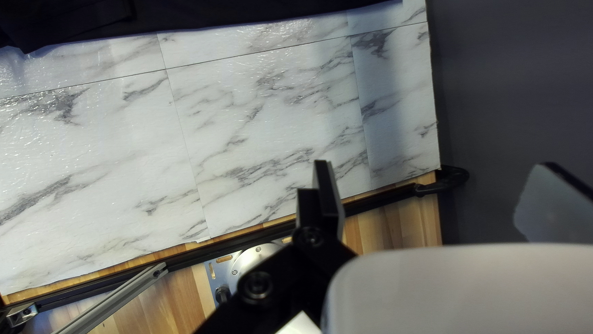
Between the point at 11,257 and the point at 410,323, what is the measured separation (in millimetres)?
607

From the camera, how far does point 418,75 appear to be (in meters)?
0.650

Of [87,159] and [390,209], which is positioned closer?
[87,159]

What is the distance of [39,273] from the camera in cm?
49.8

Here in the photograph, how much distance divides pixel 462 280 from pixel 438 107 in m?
0.664

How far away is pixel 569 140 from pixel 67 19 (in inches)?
27.85

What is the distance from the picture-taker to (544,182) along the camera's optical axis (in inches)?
5.52

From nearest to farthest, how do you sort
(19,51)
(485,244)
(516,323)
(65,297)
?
(516,323), (19,51), (65,297), (485,244)

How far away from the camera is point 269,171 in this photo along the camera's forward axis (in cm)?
58.9

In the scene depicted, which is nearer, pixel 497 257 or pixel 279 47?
pixel 497 257

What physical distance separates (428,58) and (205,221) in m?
0.488

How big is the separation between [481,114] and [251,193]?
424 millimetres

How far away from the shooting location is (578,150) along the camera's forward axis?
50.9 centimetres

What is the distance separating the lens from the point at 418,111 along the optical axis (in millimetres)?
663

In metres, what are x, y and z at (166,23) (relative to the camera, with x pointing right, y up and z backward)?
(-0.186, 0.206, -0.494)

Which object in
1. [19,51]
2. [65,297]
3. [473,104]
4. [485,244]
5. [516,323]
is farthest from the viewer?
[485,244]

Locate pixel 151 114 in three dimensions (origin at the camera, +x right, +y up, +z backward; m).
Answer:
(-0.216, 0.078, -0.513)

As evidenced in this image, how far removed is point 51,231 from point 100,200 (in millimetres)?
80

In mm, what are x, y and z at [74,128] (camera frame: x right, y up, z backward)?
(-315, 55, -483)

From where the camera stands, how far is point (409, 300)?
0.070 m

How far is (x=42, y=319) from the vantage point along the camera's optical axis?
20.29 inches

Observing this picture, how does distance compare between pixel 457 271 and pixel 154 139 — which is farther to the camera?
pixel 154 139

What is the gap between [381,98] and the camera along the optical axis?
2.079ft
